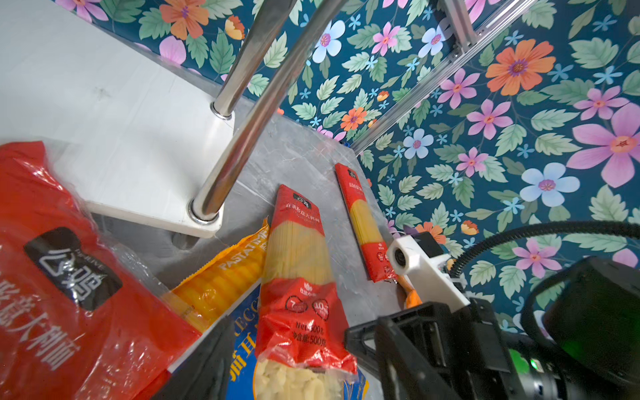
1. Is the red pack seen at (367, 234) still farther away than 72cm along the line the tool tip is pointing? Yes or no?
No
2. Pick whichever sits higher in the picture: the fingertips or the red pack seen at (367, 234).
The red pack seen at (367, 234)
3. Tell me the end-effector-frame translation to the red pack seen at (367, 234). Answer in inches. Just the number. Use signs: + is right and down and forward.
5.6, 7.8, 14.2
